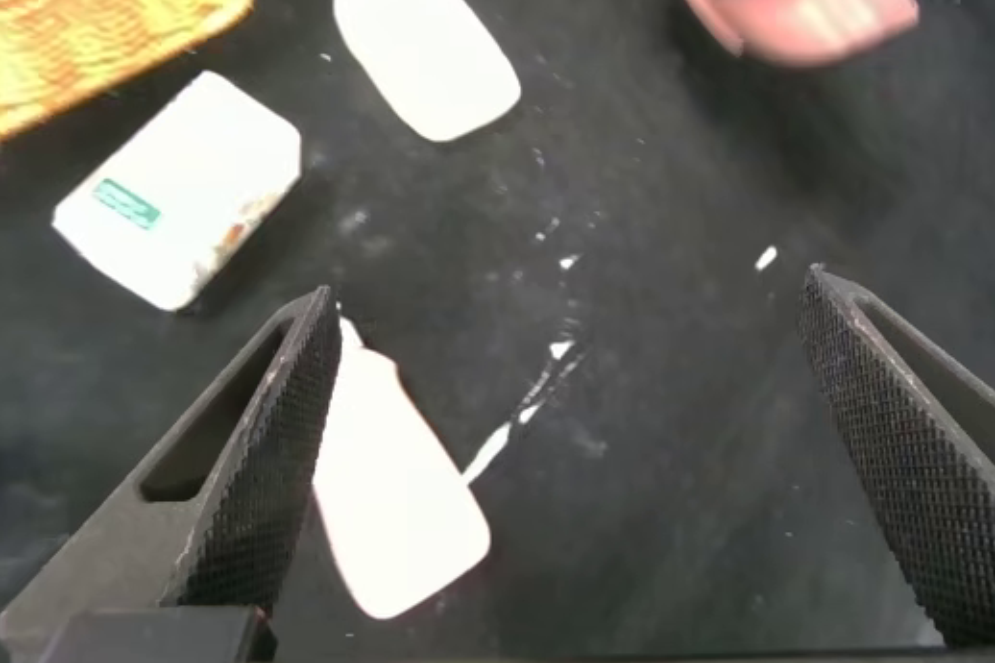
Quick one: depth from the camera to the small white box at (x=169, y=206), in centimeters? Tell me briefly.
Somewhere near 21.7 centimetres.

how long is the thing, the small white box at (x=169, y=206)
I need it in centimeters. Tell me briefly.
Roughly 8.4 centimetres at its longest.

